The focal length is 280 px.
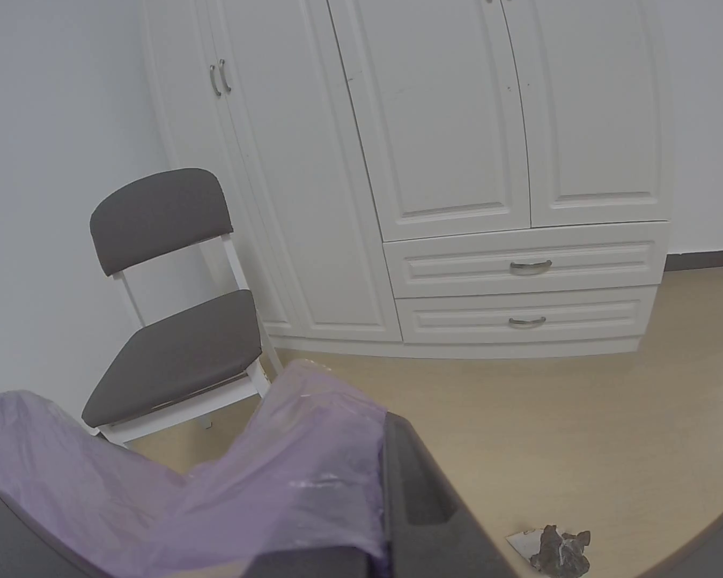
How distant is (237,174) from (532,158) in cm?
86.3

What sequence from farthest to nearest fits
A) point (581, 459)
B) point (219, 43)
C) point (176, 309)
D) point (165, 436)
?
1. point (176, 309)
2. point (165, 436)
3. point (219, 43)
4. point (581, 459)

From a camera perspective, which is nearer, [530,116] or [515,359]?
[530,116]

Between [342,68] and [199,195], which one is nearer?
[342,68]

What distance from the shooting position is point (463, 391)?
2.584 feet

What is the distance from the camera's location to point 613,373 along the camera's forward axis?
63.9 cm

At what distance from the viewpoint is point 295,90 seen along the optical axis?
63.7cm

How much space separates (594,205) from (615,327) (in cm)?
39.1

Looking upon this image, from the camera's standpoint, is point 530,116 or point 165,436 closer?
point 530,116

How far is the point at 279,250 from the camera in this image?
36.52 inches

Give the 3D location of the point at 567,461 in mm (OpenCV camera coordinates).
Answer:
(475, 413, 494)

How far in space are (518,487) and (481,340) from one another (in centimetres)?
44.4

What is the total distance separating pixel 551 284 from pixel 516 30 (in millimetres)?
630

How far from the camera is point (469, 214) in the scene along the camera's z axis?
656 mm

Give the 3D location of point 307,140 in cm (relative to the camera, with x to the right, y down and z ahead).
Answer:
(-15.1, -40.6, 70.0)

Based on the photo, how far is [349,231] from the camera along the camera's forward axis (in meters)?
0.800

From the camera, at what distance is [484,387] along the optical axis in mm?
778

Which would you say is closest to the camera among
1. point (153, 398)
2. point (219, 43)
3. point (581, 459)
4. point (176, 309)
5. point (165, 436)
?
point (153, 398)

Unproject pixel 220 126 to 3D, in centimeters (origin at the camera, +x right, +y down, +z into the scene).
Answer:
(-46.2, -51.8, 76.2)

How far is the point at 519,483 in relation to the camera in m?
0.497

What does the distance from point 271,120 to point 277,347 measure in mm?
919

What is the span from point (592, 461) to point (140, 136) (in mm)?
1733

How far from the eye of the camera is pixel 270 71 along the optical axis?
0.625 metres
